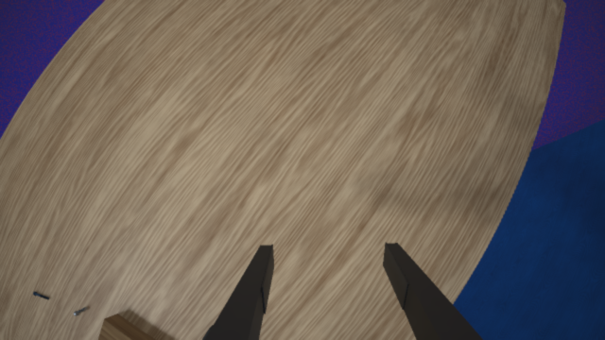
For alignment with the bolt at x=79, y=311, is a left correction of the hand required? (yes/no)
Yes.
For alignment with the point at x=446, y=84, is a left correction of the hand required? (yes/no)
No.
For alignment with the point at x=300, y=195, is a left correction of the hand required? (yes/no)
Yes.
For alignment with the point at x=241, y=99, is a left correction of the hand required? (yes/no)
Yes.
Suppose you drive the end effector forward by 9cm. Would you still come up short of the bolt at x=79, y=311? (yes/no)
No.
Going 40cm along the direction the fingers point: short of the point at x=241, y=99 still? (yes/no)
No.
In the wrist camera, up or down from the end effector centerline, how far is the bolt at x=79, y=311?
Down by 13.2cm.
